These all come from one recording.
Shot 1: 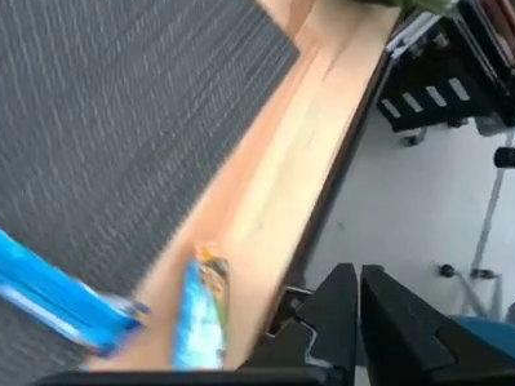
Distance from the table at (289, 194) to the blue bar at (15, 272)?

Roughly 21.0 centimeters.

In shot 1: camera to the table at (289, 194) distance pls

Roughly 37.4 centimeters.

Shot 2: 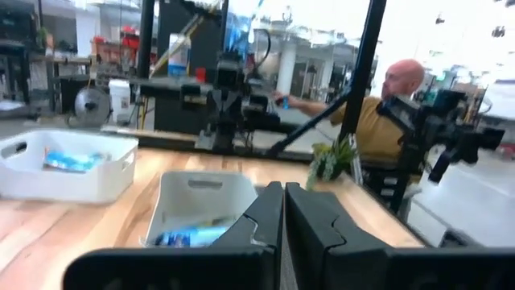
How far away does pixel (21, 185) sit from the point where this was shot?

Roughly 38.2 centimeters.

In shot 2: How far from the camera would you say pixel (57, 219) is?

Roughly 36.2 centimeters.

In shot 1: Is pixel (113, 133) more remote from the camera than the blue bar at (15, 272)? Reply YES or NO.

YES.

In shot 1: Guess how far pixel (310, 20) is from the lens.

Roughly 40.1 centimeters.

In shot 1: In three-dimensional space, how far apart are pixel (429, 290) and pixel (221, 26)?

Roughly 167.8 centimeters.

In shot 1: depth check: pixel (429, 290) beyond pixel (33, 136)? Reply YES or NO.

YES.

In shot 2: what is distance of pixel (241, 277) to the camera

Roughly 3.5 centimeters.

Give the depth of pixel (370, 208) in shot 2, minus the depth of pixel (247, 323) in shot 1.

18.5 centimeters.

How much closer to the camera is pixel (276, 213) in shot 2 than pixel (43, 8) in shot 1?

20.3 centimeters.

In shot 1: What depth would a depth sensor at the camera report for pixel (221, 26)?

Roughly 34.7 centimeters.

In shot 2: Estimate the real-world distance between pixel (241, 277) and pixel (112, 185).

Roughly 45.3 centimeters.

